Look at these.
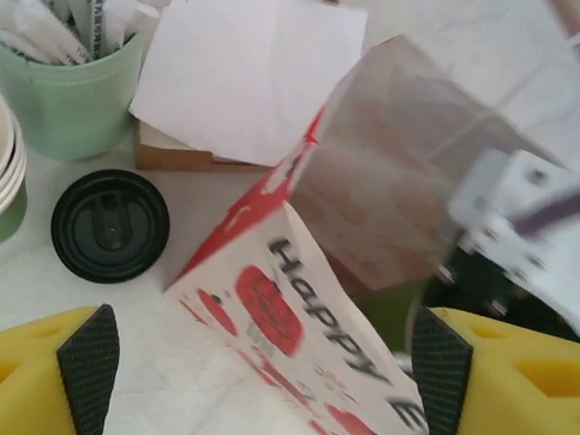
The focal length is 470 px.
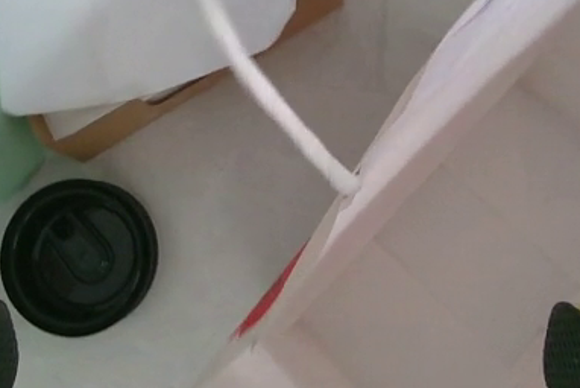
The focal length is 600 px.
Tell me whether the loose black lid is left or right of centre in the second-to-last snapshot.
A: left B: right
A

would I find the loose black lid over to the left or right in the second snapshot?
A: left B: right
A

